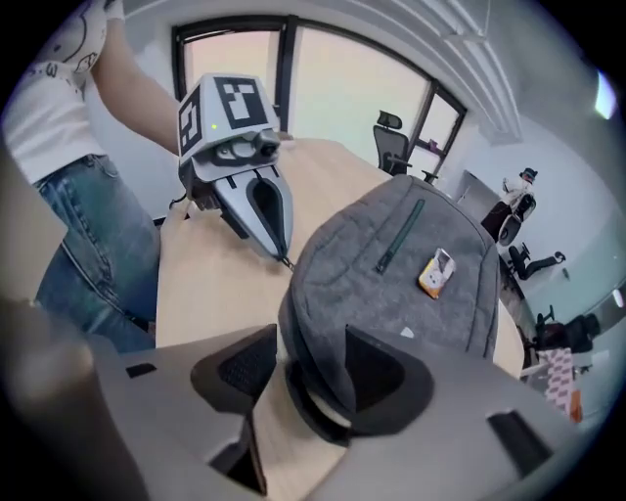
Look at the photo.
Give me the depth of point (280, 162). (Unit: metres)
0.470 m.
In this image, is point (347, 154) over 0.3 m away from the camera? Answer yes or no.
Yes.
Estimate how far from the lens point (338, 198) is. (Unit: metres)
0.355 m.
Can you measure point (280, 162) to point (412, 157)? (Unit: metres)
2.159 m.
